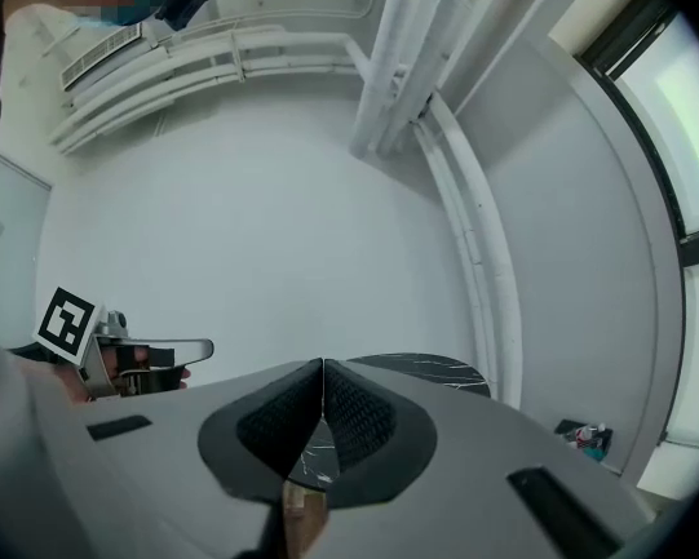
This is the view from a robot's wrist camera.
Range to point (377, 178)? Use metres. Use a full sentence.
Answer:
Point (377, 178) is at a depth of 1.163m.
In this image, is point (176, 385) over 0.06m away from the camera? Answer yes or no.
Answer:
Yes.
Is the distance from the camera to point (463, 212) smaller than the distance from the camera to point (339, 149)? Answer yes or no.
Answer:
Yes.
